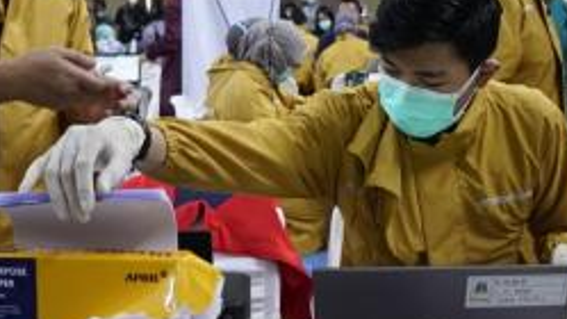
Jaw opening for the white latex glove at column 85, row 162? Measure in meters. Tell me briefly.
Something like 0.1 m.
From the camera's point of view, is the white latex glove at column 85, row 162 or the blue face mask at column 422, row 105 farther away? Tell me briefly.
the blue face mask
